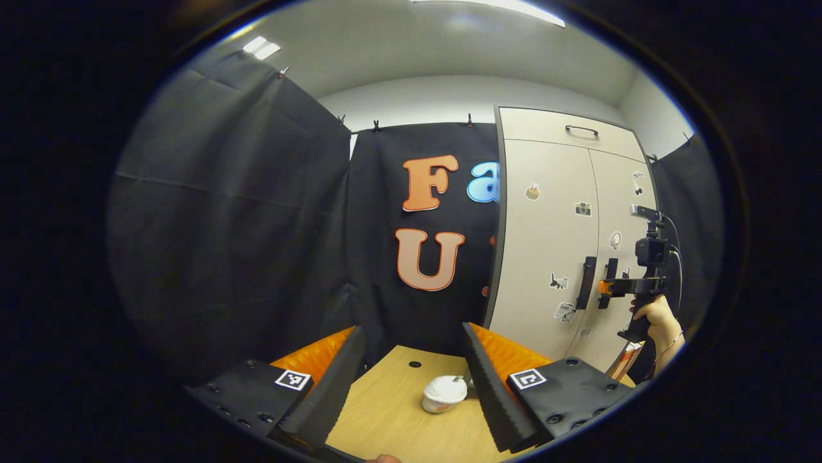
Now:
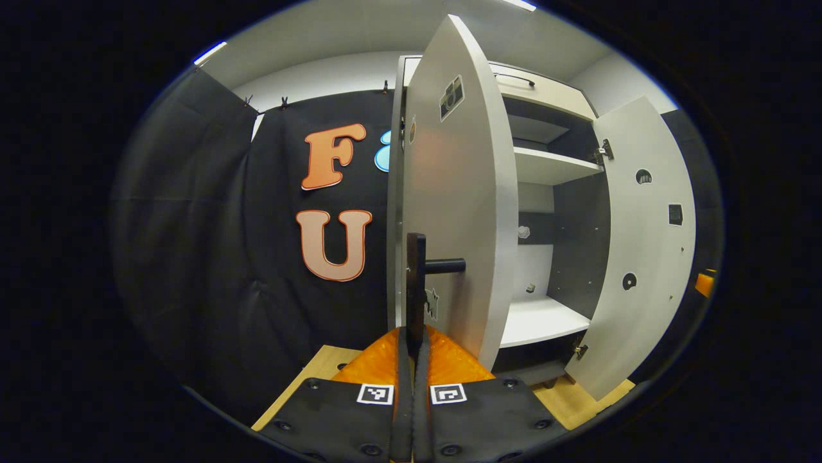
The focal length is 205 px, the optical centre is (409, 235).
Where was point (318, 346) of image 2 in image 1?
[392, 346]
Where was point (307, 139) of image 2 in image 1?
[405, 165]
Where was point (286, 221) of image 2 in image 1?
[383, 235]
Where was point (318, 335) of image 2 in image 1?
[393, 336]
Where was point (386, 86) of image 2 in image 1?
[470, 119]
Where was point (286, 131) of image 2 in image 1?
[382, 154]
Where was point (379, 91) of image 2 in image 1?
[465, 124]
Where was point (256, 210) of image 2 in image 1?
[359, 224]
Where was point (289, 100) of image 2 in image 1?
[380, 124]
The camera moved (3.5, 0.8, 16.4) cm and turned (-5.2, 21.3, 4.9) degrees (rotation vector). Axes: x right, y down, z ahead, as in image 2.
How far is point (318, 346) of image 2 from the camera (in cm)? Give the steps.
Match in image 1: (392, 346)
Lens distortion: too large to triangulate
Depth by eye ≈ 86.5 cm
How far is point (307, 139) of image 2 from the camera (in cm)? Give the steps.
Match in image 1: (405, 165)
Lens distortion: too large to triangulate
Depth by eye ≈ 77.0 cm
